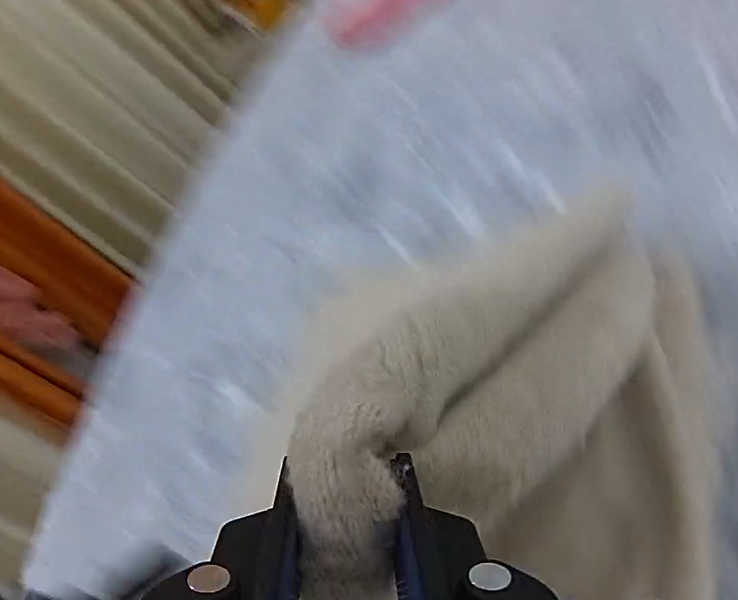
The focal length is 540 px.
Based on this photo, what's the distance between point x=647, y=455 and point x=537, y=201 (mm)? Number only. 226
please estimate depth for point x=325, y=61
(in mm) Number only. 891
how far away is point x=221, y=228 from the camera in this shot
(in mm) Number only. 717
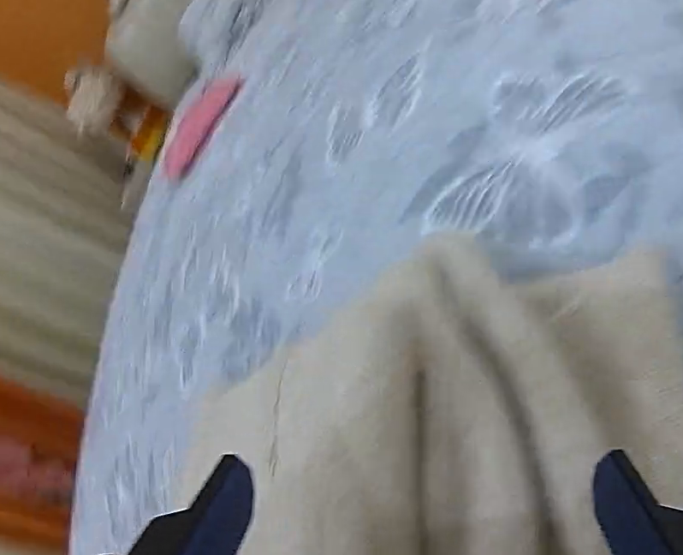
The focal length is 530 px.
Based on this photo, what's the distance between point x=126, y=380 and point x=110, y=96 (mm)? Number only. 1687
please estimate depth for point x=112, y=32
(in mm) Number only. 1762
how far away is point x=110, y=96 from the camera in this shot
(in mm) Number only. 2023
